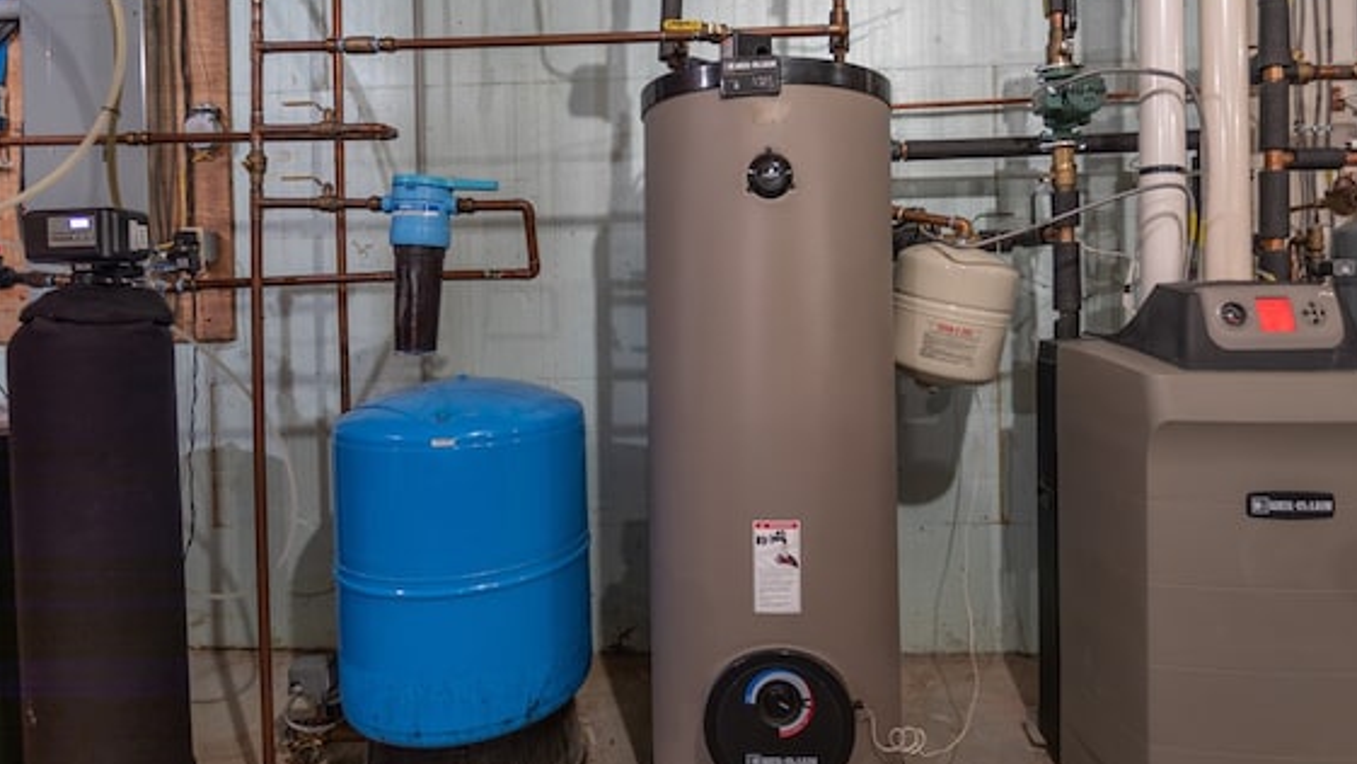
Compute the real length of the horizontal copper pipe at (518, 42). Roughly is fine. Use a full sentence. In real life, the horizontal copper pipe at (518, 42) is about 111 cm long.
Would the horizontal copper pipe at (518, 42) go between two walls 3 cm apart? (Y/N) Y.
Please give distance of the horizontal copper pipe at (518, 42) from the vertical copper pipe at (337, 102). Roughly is fine. Use a full sentence. Taking depth into account, the horizontal copper pipe at (518, 42) and the vertical copper pipe at (337, 102) are 41 cm apart.
I'd like the distance from the camera to the electrical panel box at (83, 85). Roughly is fine. Use a full sentence. Measured from the camera, the electrical panel box at (83, 85) is 194 cm away.
